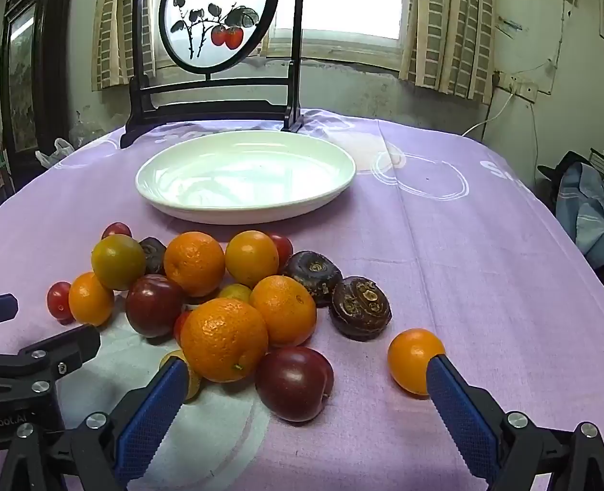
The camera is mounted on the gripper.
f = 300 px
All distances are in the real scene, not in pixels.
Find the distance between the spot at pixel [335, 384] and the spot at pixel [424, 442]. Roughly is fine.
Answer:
around 6 cm
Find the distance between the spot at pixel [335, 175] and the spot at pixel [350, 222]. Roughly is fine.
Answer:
around 9 cm
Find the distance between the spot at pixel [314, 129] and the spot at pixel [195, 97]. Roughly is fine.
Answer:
around 85 cm
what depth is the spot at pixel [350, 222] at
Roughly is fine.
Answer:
around 29 cm
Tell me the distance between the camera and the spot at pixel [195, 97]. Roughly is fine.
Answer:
around 111 cm
